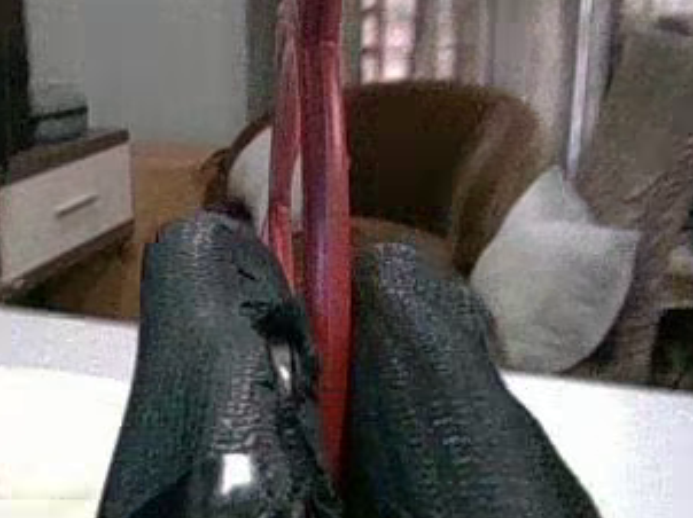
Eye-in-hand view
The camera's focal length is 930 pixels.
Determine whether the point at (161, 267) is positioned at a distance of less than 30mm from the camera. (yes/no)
No.
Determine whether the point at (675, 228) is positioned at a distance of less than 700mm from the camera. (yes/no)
No.
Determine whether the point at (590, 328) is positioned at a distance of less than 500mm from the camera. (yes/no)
No.
